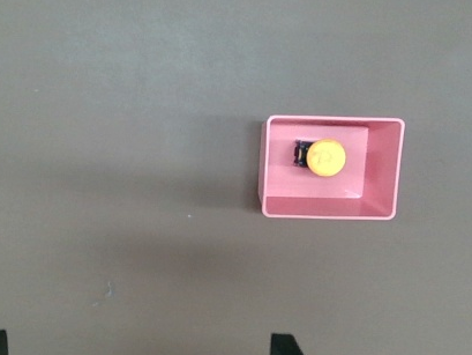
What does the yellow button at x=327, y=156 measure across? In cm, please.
Approximately 3.9cm

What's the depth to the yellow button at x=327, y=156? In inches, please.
Approximately 18.1in

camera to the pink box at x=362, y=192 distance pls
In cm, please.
Approximately 54.3cm

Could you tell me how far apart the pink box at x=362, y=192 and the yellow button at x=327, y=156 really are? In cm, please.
Approximately 11.8cm

